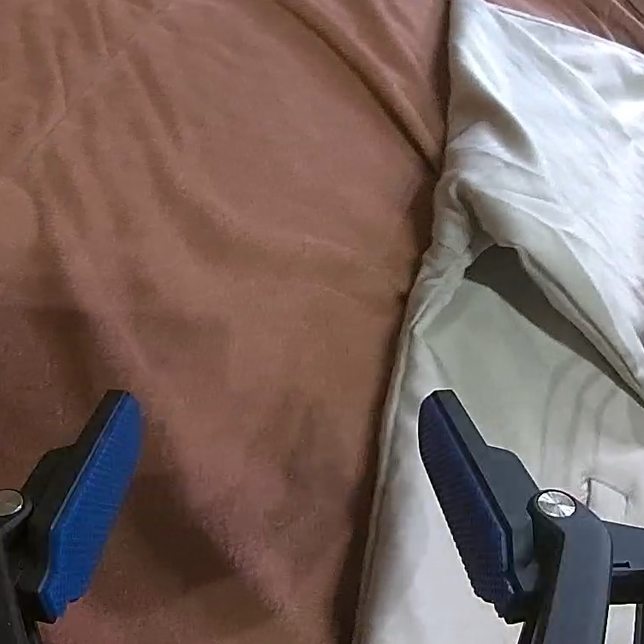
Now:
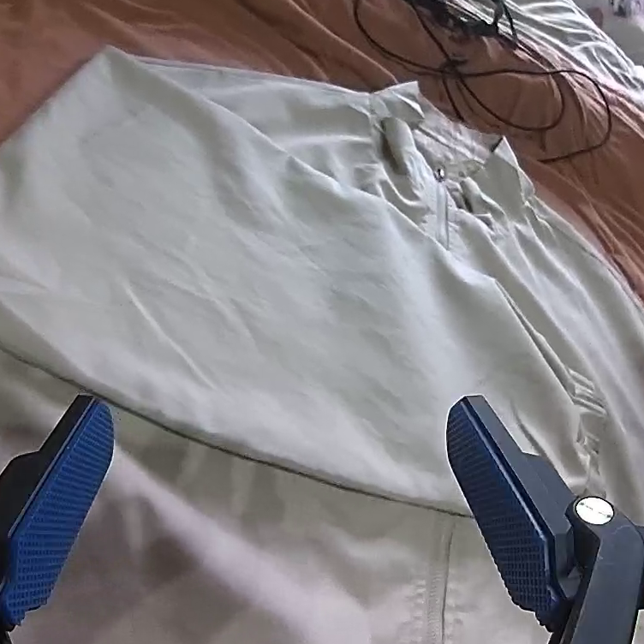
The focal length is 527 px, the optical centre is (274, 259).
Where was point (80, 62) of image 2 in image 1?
[445, 2]
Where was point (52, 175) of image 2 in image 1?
[526, 137]
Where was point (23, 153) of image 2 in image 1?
[499, 107]
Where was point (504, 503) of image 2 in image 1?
on the gripper
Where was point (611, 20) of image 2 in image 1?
out of view
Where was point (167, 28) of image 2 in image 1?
out of view
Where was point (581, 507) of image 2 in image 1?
on the gripper
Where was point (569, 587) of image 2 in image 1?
on the gripper
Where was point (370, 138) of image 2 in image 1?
out of view
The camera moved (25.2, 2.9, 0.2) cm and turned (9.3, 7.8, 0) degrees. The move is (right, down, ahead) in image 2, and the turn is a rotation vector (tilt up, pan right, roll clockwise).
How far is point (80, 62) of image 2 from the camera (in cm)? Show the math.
Match in image 1: (445, 2)
Lens distortion: too large to triangulate
Estimated depth ≈ 41.5 cm
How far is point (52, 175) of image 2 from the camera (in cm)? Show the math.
Match in image 1: (526, 137)
Lens distortion: too large to triangulate
Estimated depth ≈ 31.0 cm
